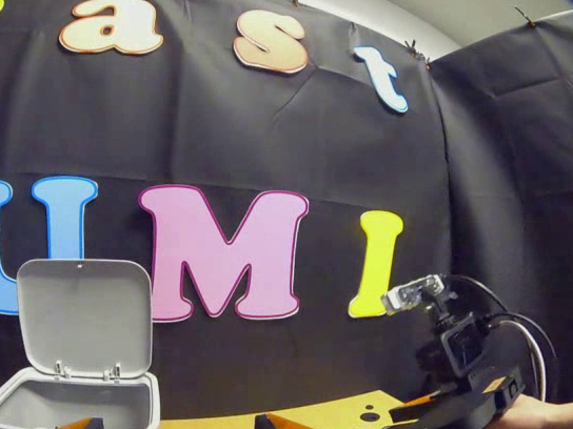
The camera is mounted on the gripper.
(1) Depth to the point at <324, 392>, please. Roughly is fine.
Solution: It's roughly 80 centimetres from the lens.
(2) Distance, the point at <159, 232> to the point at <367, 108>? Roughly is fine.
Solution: Around 66 centimetres.
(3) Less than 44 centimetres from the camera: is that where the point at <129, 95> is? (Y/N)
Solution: N
